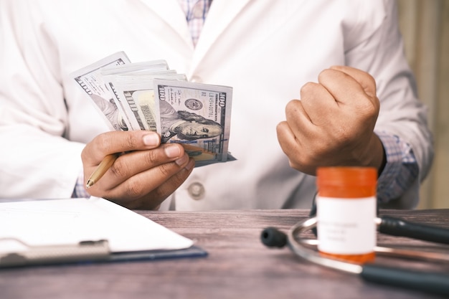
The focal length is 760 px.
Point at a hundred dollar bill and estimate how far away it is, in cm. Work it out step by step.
Location: (195, 117)
Edges: (162, 79), (227, 160)
Span in the image = √((227 − 162)² + (160 − 79)²) = 104 px
Physical span ≈ 10.0 cm
Distance from the camera = focal length × physical span ÷ span in the image = 760 × 10.0 ÷ 104 = 73.1 cm
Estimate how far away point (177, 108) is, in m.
0.72
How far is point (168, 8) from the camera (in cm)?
91.8
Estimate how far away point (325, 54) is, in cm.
94.7
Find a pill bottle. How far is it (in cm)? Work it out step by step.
Location: (346, 213)
Edges: (345, 167), (348, 261)
Span in the image = √((348 − 345)² + (261 − 167)²) = 94 px
Physical span ≈ 6.1 cm
Distance from the camera = focal length × physical span ÷ span in the image = 760 × 6.1 ÷ 94 = 49.3 cm
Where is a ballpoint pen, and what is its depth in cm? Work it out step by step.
Location: (102, 169)
Edges: (86, 188), (115, 153)
Span in the image = √((115 − 86)² + (188 − 153)²) = 45 px
Physical span ≈ 4.3 cm
Distance from the camera = focal length × physical span ÷ span in the image = 760 × 4.3 ÷ 45 = 72.6 cm
